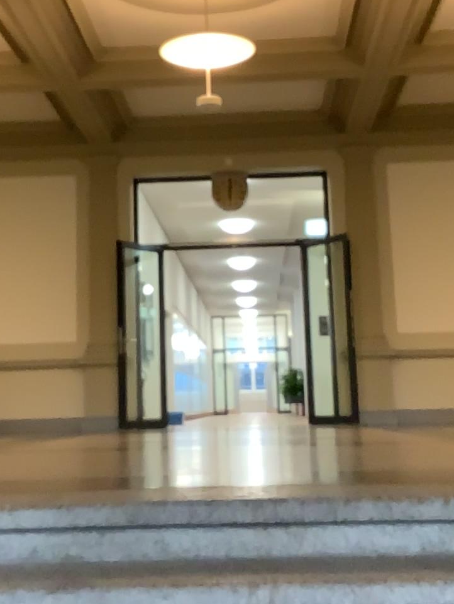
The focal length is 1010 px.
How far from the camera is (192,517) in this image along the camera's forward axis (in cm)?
273

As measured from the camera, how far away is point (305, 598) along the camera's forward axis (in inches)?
95.3

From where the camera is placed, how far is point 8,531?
2701 mm

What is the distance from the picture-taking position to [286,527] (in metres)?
2.67

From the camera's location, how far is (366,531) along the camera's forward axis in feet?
8.66

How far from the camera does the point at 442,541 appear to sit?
2.63 meters

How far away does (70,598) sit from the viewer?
2489mm
